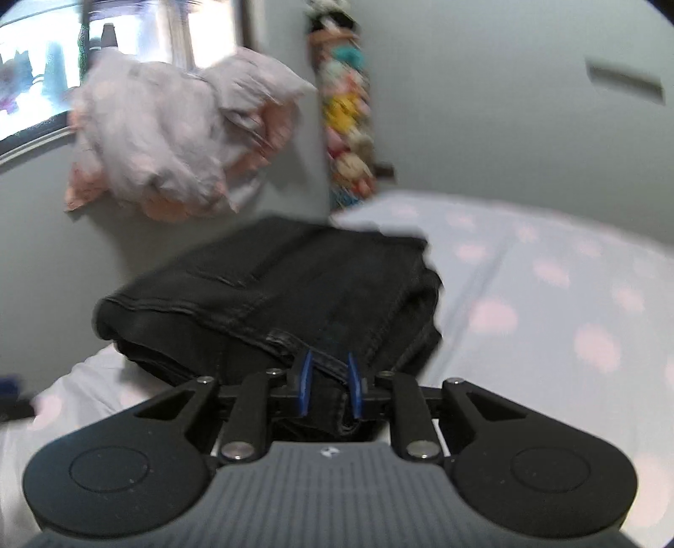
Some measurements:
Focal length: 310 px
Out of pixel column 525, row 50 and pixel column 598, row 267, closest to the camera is pixel column 598, row 267.
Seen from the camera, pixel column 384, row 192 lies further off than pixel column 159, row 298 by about 1566 millimetres.
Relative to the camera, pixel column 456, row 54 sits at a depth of 1157 millimetres.
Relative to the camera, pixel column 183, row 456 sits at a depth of 53 millimetres.
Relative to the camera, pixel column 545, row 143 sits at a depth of 1116 millimetres.
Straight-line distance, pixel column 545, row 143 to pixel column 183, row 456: 1614 millimetres.
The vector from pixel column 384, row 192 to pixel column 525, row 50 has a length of 1160 millimetres.
